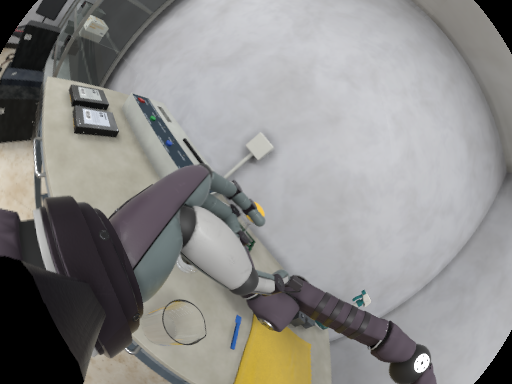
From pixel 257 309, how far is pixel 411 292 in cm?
104.2

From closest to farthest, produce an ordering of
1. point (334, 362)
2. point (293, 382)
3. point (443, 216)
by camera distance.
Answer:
1. point (293, 382)
2. point (443, 216)
3. point (334, 362)

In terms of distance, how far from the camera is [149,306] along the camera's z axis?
0.225 m

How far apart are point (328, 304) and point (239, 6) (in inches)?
51.16

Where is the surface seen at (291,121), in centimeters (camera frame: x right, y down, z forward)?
(14.0, -27.8, 64.4)

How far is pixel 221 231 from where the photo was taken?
0.282 feet

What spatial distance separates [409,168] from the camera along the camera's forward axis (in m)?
0.553

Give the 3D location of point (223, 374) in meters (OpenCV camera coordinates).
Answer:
(-0.065, 0.366, 0.209)

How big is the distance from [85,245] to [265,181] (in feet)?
2.255

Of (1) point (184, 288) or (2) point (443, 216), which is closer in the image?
(1) point (184, 288)

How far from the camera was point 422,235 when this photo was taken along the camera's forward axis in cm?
57.3

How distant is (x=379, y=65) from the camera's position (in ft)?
1.636

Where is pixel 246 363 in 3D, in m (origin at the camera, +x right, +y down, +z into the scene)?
(-0.022, 0.389, 0.261)

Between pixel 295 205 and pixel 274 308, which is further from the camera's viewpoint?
pixel 295 205

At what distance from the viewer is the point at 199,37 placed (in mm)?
649

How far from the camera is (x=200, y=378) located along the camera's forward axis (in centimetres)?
17.5

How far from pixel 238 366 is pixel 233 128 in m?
0.795

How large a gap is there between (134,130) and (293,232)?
0.736 metres

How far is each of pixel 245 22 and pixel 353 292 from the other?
148.4 centimetres

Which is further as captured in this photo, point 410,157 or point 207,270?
point 410,157

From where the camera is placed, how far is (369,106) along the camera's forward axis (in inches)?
21.90

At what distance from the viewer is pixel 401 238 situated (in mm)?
606

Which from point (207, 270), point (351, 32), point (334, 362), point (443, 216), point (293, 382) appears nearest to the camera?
point (207, 270)
